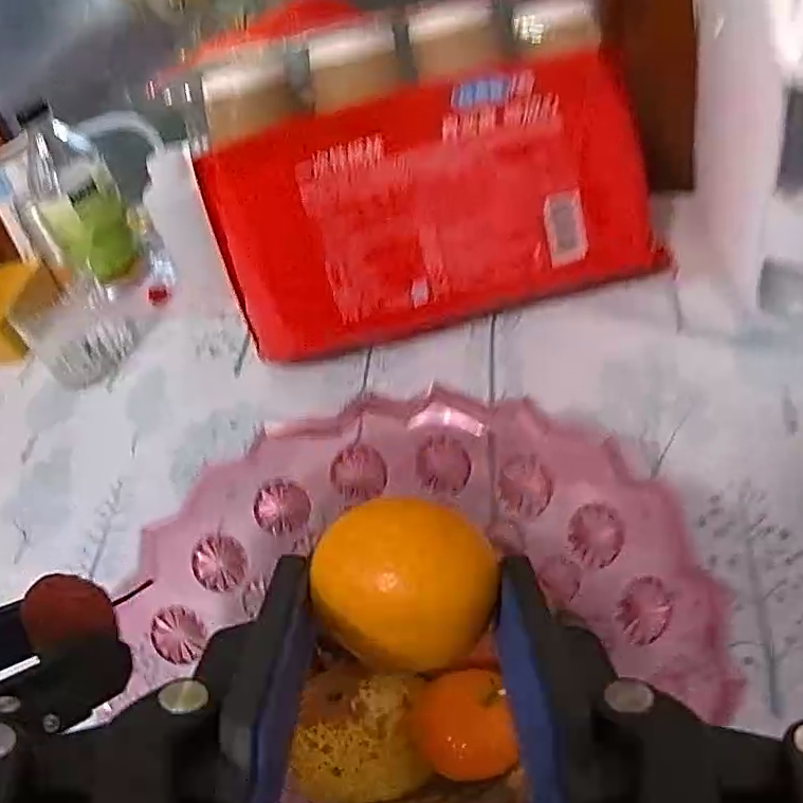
The top orange at x=402, y=571 is roughly 3 cm across.
